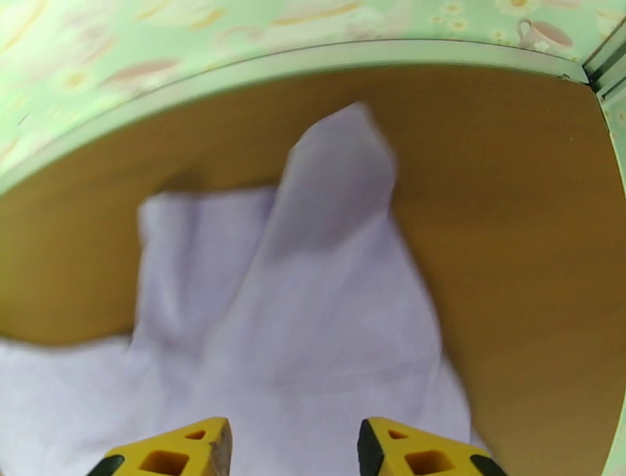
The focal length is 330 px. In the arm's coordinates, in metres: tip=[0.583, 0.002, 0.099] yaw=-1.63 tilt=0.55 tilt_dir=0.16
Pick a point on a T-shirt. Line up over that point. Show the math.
T-shirt: at (314, 314)
Going straight down, the gripper lands at: (326, 359)
Offset right in the picture ≈ -0.006 m
Offset up in the picture ≈ 0.025 m
Picture right, in the arm's axes = (cos(yaw), sin(yaw)) = (cos(-1.63), sin(-1.63)) = (-0.059, -0.998)
Picture up, in the arm's axes = (-sin(yaw), cos(yaw)) = (0.998, -0.059)
Move = offset right * picture right + offset up * picture up = -0.006 * (-0.059, -0.998) + 0.025 * (0.998, -0.059) = (0.025, 0.005) m
New position = tip + move = (0.583, 0.002) + (0.025, 0.005) = (0.608, 0.007) m
Distance to move = sqrt(0.025^2 + 0.005^2) = 0.025 m
Lined up before the move (within 0.02 m)? 0.025 >= 0.02, so no
